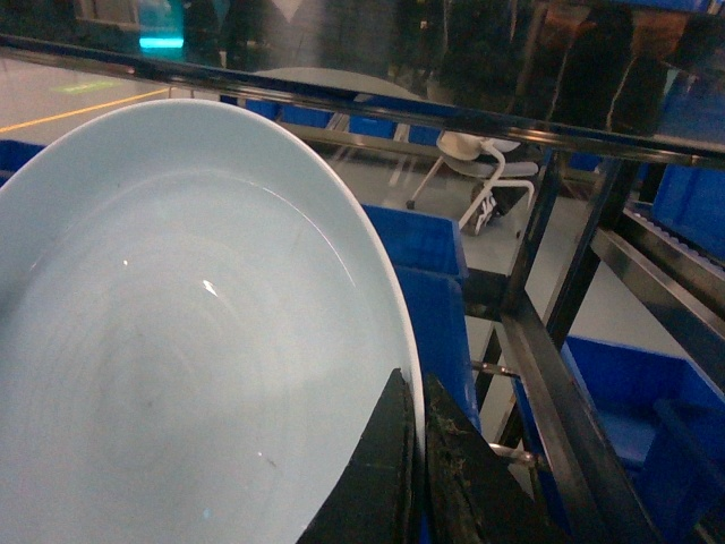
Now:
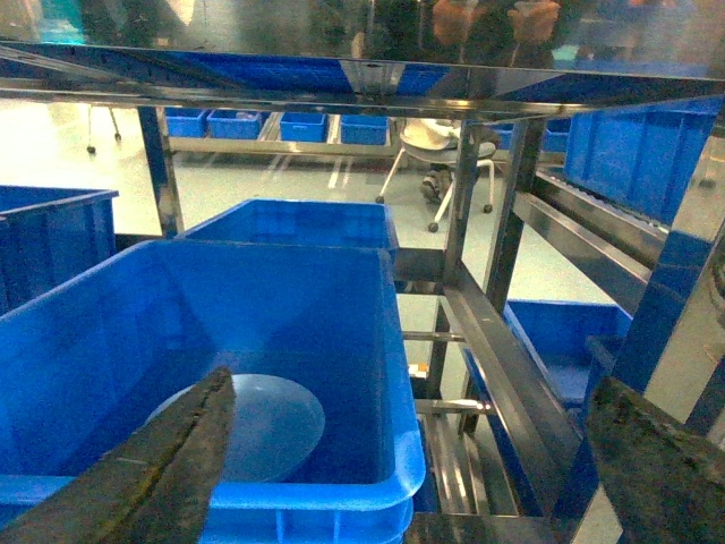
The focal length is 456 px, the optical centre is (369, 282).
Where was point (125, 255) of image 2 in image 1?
hidden
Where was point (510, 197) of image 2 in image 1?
[590, 232]
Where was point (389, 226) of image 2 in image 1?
[457, 246]
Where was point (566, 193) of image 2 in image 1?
[653, 235]
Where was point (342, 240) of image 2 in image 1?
[403, 250]
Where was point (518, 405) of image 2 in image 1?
[574, 465]
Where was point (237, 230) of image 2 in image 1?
hidden
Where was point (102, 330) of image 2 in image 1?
hidden
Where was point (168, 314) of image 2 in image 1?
hidden
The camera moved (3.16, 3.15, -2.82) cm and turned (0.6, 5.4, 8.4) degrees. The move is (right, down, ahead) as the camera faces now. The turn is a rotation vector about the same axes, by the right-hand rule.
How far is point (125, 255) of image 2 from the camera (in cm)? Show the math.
Match in image 1: hidden, so can't triangulate
Depth ≈ 53.3 cm
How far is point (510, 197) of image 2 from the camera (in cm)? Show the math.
Match in image 1: (590, 232)
Lens distortion: small
With the camera's turn undone = (590, 232) rotated by (-0.6, -5.4, -8.4) degrees = (530, 211)
Shift in x = 530 - 510 = 20 px
Pixels from centre = 530 - 369 = 161 px
Depth = (focal length × move right - pixels from centre × move ahead) / shift = (456 × 3.16 - 161 × (-2.82)) / 20 = (1440.96 - (-454.02)) / 20 = 1894.98 / 20 = 94.7 cm
